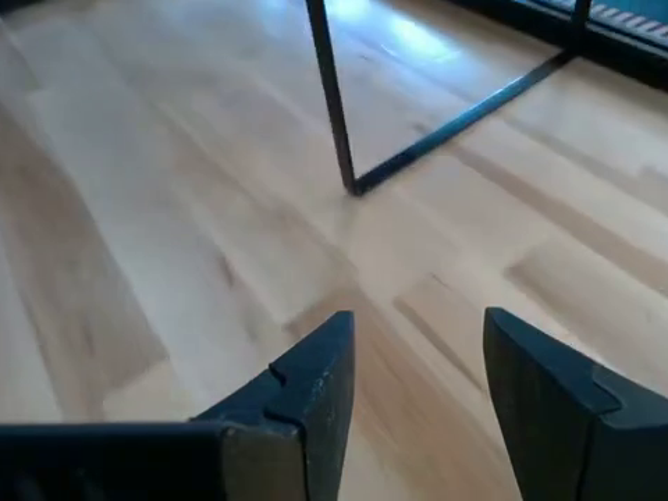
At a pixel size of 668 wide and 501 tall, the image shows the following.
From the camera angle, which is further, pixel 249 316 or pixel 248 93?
pixel 248 93

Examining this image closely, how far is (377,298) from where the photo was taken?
20.2 cm

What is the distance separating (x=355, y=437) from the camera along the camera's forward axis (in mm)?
165

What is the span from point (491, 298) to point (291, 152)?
5.88 inches

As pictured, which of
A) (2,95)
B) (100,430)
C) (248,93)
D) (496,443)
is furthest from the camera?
(2,95)

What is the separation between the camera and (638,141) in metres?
0.241

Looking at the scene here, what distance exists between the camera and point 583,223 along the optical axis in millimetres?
211

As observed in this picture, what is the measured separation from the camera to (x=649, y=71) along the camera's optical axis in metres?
0.269

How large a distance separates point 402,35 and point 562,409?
345 millimetres

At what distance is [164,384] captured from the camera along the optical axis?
191 millimetres

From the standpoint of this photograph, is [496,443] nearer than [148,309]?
Yes

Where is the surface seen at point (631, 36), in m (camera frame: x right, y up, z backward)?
(0.195, 0.140, -0.276)

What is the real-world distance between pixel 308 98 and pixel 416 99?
0.074 m

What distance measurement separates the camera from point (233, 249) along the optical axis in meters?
0.232

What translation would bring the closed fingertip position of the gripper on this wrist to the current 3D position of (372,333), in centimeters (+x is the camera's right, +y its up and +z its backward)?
(-0.5, -1.6, -8.4)

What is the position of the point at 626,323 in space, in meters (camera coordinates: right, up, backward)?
(0.122, -0.030, -0.176)

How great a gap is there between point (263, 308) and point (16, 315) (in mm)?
119

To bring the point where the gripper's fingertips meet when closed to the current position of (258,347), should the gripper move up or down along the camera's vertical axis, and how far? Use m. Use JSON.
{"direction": "down", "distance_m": 0.022}

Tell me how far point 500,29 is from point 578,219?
0.649 ft

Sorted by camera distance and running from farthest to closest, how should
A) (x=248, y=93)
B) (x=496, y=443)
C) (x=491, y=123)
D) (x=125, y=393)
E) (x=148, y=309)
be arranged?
(x=248, y=93)
(x=491, y=123)
(x=148, y=309)
(x=125, y=393)
(x=496, y=443)

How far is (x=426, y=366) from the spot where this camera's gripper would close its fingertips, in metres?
0.078

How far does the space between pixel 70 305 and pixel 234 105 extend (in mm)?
167

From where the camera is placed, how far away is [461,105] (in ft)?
0.933

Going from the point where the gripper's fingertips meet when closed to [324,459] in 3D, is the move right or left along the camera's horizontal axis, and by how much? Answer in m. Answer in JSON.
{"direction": "left", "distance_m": 0.023}

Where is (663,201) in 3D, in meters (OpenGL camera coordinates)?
(0.167, 0.025, -0.213)

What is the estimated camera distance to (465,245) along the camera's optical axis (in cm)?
21.3

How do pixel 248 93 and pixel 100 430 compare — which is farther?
pixel 248 93
